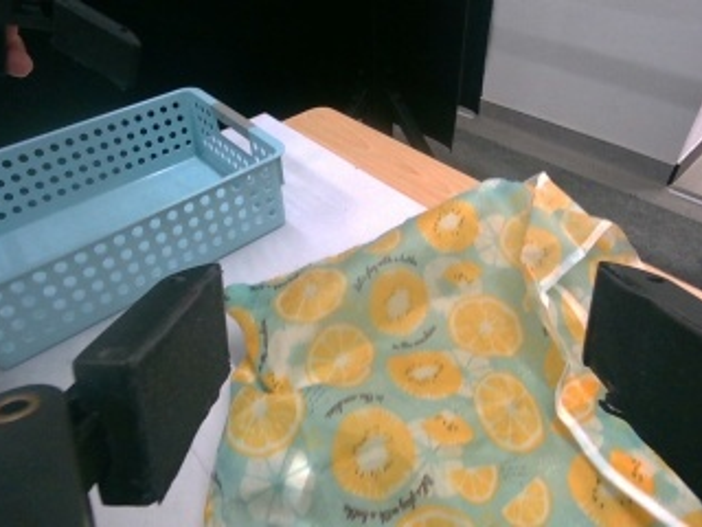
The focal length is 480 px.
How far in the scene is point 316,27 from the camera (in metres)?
1.30

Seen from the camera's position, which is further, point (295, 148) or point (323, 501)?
point (295, 148)

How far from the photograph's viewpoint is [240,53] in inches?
45.32

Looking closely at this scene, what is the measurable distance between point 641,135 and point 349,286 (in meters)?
1.55

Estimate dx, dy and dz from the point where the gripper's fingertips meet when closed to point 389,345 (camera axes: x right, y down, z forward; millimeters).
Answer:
(15, 50, 215)

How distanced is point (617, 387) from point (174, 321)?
8.1 cm

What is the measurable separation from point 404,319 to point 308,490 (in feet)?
0.43

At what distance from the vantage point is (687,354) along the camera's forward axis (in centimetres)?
7.3

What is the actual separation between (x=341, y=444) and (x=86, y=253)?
24.0 cm

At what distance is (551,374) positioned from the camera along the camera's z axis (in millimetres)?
309

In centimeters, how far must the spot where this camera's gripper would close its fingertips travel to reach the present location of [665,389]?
5.5

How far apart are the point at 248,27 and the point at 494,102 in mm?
1078

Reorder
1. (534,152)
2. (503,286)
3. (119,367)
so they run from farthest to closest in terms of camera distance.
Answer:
1. (534,152)
2. (503,286)
3. (119,367)

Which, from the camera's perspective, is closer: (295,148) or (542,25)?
(295,148)

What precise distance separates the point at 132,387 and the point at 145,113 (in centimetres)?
54.2

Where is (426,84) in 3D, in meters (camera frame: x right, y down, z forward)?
(0.233, -0.550, 1.457)

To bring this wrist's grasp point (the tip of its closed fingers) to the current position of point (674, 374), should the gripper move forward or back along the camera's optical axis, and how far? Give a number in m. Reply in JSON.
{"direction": "back", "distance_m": 0.036}

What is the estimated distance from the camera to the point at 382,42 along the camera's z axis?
1.47 m

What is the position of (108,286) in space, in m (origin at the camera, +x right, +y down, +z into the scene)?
(-0.196, 0.019, 0.390)

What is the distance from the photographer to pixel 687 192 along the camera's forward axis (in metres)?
1.47

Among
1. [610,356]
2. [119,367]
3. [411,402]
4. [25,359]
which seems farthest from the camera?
[25,359]

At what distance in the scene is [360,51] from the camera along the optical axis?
57.18 inches

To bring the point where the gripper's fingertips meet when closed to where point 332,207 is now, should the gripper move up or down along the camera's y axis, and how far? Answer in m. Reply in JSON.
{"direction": "up", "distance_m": 0.065}

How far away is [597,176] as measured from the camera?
1.56 metres

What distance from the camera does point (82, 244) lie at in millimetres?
355

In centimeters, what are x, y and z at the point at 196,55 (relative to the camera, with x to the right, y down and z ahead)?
(-34.5, -46.4, 107.1)

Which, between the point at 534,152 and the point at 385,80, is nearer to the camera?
the point at 385,80
